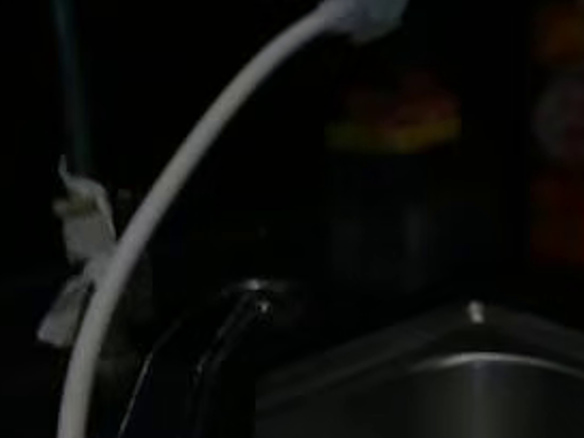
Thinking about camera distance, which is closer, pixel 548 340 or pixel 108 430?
pixel 108 430

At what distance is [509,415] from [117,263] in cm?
30.1

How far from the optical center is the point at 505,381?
560mm

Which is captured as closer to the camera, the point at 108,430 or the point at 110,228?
the point at 108,430

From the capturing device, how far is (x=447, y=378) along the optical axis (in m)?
0.560

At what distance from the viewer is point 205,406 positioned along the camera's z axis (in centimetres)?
7.8

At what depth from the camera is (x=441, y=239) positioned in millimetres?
621

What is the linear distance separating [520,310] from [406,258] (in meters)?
0.089

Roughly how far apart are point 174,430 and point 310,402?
0.448 m

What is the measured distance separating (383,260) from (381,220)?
1.22 inches

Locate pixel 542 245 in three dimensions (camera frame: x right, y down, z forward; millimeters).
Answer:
(186, 20, 626)

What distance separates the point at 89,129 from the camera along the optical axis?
0.476 meters

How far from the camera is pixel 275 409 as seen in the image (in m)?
0.504

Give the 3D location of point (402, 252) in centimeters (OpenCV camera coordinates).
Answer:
(7.9, 2.4, 61.0)

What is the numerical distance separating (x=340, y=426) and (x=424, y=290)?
0.135 m

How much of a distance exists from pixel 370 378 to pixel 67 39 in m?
0.267

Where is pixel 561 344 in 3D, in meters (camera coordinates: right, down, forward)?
(0.181, 0.085, 0.563)

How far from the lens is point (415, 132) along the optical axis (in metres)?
0.590

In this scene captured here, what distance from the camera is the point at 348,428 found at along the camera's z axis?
20.88 inches

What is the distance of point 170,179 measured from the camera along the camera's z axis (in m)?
0.403
